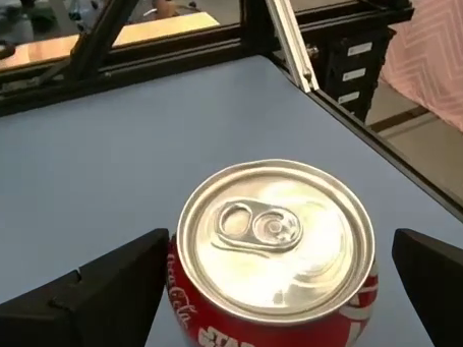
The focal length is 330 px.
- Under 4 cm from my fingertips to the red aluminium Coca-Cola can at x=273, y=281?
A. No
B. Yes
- B.
